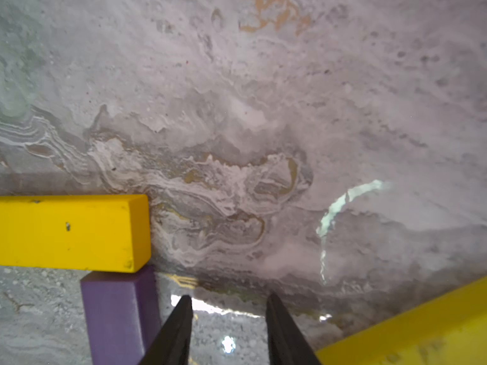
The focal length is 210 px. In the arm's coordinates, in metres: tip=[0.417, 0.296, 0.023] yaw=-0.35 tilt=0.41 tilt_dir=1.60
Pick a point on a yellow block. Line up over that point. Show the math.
Yellow block: pixel (53, 232)
Where the gripper would land: (230, 299)
Offset right in the image ≈ -0.076 m
Offset up in the image ≈ 0.031 m
Image right, in the arm's axes = (cos(yaw), sin(yaw)) = (cos(-0.35), sin(-0.35)) = (0.939, -0.343)
Image up, in the arm's axes = (-sin(yaw), cos(yaw)) = (0.343, 0.939)
Move = offset right * image right + offset up * image up = -0.076 * (0.939, -0.343) + 0.031 * (0.343, 0.939) = (-0.061, 0.055) m
Target = tip + move = (0.417, 0.296) + (-0.061, 0.055) = (0.356, 0.351) m
Length of the move = sqrt((-0.061)^2 + 0.055^2) = 0.082 m
Lined up before the move (within 0.02 m)? 0.082 >= 0.02, so no
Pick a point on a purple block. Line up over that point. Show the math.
Purple block: pixel (116, 322)
Where the gripper would land: (230, 299)
Offset right in the image ≈ -0.049 m
Offset up in the image ≈ -0.006 m
Image right, in the arm's axes = (cos(yaw), sin(yaw)) = (cos(-0.35), sin(-0.35)) = (0.939, -0.343)
Image up, in the arm's axes = (-sin(yaw), cos(yaw)) = (0.343, 0.939)
Move = offset right * image right + offset up * image up = -0.049 * (0.939, -0.343) + (-0.006) * (0.343, 0.939) = (-0.048, 0.011) m
Target = tip + move = (0.417, 0.296) + (-0.048, 0.011) = (0.369, 0.307) m
Length of the move = sqrt((-0.048)^2 + 0.011^2) = 0.049 m
Lined up before the move (within 0.02 m)? 0.049 >= 0.02, so no
